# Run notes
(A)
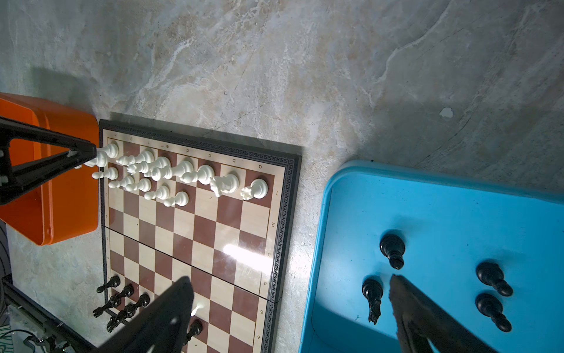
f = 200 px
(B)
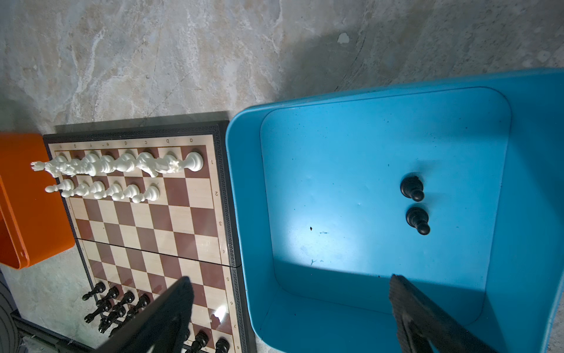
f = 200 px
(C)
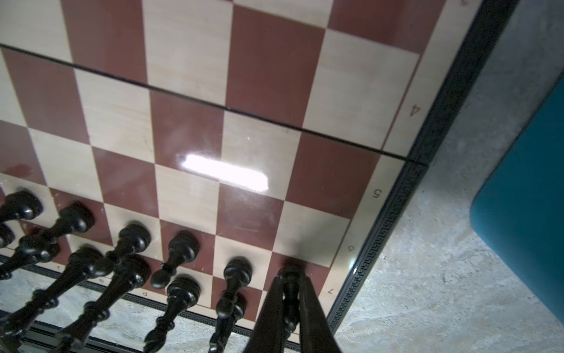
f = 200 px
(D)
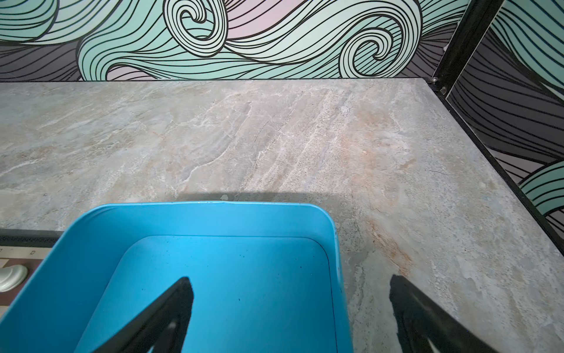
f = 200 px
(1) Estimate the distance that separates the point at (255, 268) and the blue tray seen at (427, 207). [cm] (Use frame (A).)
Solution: The distance is about 17.2 centimetres.
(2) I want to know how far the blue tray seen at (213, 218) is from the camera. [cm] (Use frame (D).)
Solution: Approximately 16.0 centimetres.
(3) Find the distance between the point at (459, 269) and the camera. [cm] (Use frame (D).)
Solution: Maybe 16.9 centimetres.
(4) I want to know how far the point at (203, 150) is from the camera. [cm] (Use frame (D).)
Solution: 26.6 centimetres or so.
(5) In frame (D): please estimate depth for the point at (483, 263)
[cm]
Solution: Looks like 17.2 centimetres.
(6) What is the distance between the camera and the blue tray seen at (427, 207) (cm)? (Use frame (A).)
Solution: Maybe 16.3 centimetres.
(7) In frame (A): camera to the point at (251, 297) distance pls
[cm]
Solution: Approximately 21.9 centimetres.
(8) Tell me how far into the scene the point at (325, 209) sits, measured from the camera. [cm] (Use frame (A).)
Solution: Looks like 14.1 centimetres.
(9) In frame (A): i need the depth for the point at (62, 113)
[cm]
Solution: About 27.0 centimetres.
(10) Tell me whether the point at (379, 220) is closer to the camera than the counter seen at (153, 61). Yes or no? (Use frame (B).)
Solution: yes
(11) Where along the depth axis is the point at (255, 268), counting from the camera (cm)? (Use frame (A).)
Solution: That's 21.3 centimetres.
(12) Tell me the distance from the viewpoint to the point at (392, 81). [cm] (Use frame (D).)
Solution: I'd estimate 36.8 centimetres.
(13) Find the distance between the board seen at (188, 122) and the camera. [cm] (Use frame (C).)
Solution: Roughly 8.2 centimetres from the viewpoint.
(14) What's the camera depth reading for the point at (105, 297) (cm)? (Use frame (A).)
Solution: The depth is 31.9 centimetres.
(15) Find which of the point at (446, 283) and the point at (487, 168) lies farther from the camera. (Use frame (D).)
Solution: The point at (487, 168), by depth.
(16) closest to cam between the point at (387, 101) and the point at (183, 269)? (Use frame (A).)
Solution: It looks like the point at (387, 101) is nearer.
